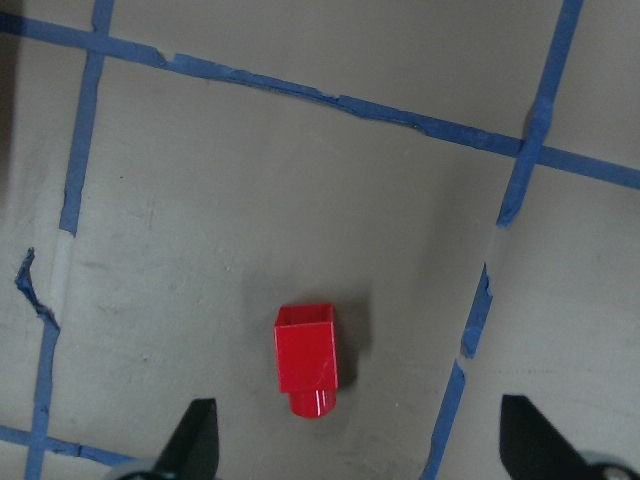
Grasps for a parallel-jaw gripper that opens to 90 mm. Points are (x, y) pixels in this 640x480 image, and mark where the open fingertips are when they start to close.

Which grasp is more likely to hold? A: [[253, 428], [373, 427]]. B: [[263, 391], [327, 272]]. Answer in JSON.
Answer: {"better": "B", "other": "misses"}

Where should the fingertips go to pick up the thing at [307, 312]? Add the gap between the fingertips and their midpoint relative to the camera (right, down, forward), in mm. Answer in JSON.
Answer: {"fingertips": [[262, 356], [356, 353]], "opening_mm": 53, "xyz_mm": [-7, 65, 264]}

